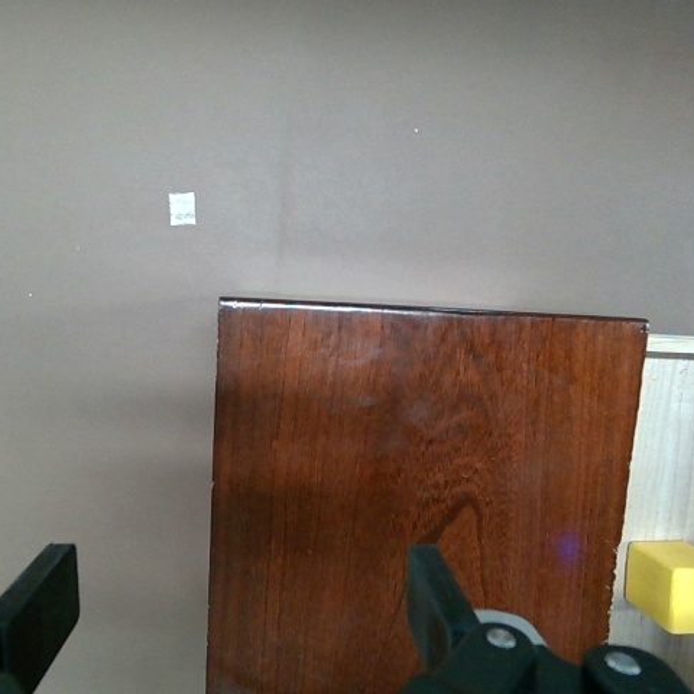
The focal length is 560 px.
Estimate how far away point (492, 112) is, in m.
0.519
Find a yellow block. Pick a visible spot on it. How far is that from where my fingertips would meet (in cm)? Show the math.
Where the fingertips would meet: at (244, 565), depth: about 16.4 cm
Yellow block: at (677, 584), depth: about 39.9 cm
Ahead = object depth - fingertip depth = 39.9 - 16.4 = 23.5 cm
Right of the fingertips: about 29.7 cm
Down from the fingertips: about 10.4 cm
Distance = sqrt(ahead^2 + right^2 + down^2) = sqrt(23.5^2 + 29.7^2 + 10.4^2) = 39.3 cm
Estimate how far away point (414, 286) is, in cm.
53.7
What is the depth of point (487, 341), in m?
0.332
